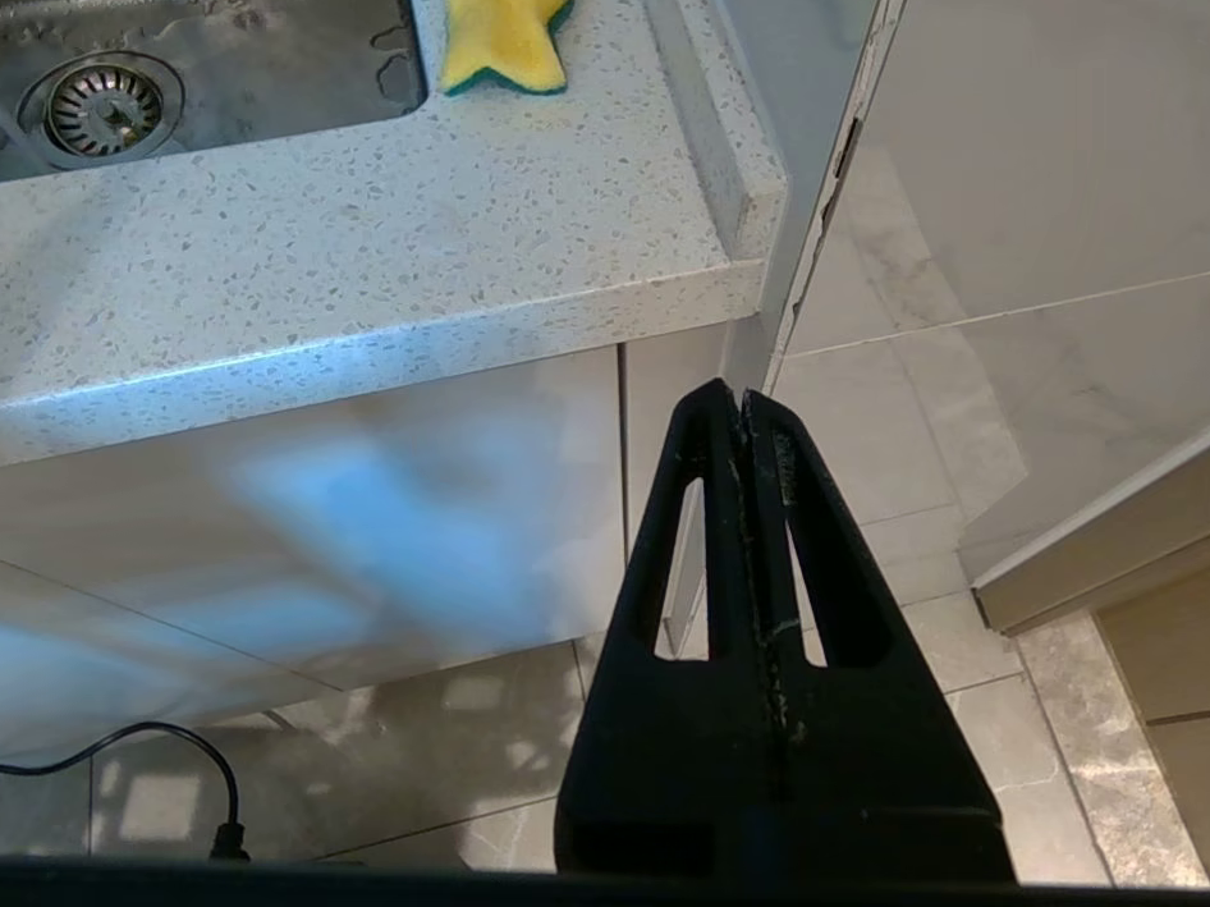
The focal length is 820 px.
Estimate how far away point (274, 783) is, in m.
0.951
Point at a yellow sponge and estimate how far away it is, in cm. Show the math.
Position in the image: (498, 28)
Edges: (447, 40), (551, 40)
Size in pixels = 551 - 447 = 104 px
Real size: about 4.1 cm
Depth = focal length * real size / size in pixels = 820 * 4.1 / 104 = 32.3 cm
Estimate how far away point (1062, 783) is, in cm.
99.9
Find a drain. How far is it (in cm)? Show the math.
Position in the image: (100, 109)
Edges: (20, 121), (181, 96)
Size in pixels = sqrt((181 - 20)^2 + (121 - 96)^2) = 163 px
Real size: about 11.4 cm
Depth = focal length * real size / size in pixels = 820 * 11.4 / 163 = 57.3 cm
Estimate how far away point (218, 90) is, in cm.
58.9
